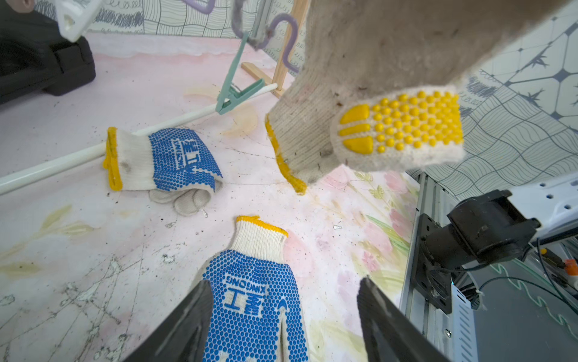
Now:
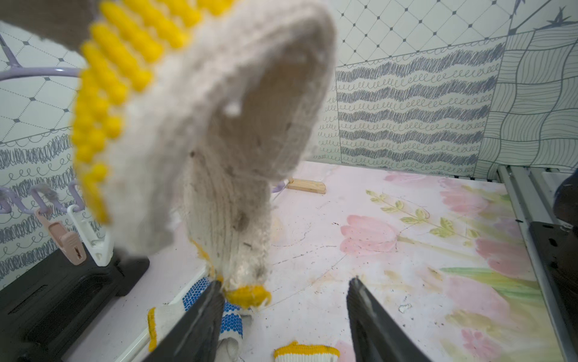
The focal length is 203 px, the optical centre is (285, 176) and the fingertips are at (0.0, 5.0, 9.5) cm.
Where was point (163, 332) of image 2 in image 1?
[126, 157]
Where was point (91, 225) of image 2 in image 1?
out of view
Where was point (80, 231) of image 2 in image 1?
out of view
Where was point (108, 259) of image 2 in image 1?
[78, 37]
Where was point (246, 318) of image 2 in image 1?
[217, 183]
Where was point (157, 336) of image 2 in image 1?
[118, 157]
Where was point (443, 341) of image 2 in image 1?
[352, 253]
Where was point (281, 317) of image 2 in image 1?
[245, 196]
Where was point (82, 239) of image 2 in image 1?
out of view
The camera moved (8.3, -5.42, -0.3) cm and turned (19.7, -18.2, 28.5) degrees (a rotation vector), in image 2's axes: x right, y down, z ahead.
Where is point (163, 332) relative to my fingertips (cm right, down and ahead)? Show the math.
Match in image 1: (126, 157)
Lens distortion: small
Without the rotation = (126, 157) rotated by (-19.7, 18.2, -28.5) degrees = (227, 281)
Shift in x = 227 - 163 = 64 px
Pixels from centre = 227 - 285 = -58 px
Depth = (focal length × move right - pixels from centre × move ahead) / shift = (203 × 8.3 - (-58) × (-0.3)) / 64 = (1684.9 - 17.4) / 64 = 1667.5 / 64 = 26.1 cm
Right of the camera ≈ -15.7 cm
Down from the camera ≈ 18.9 cm
From the fingertips = (right, down, depth) - fingertips = (-15.7, 18.9, 26.1) - (0.0, 5.0, 9.5) = (-15.7, 13.9, 16.6) cm
Between the fingers? no
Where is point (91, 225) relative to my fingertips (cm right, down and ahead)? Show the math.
Match in image 1: out of view, so can't triangulate
Depth ≈ 23.7 cm
Right of the camera ≈ -22.7 cm
Down from the camera ≈ 5.4 cm
From the fingertips = (right, down, depth) - fingertips = (-22.7, 5.4, 23.7) - (0.0, 5.0, 9.5) = (-22.7, 0.4, 14.2) cm
Between the fingers? no
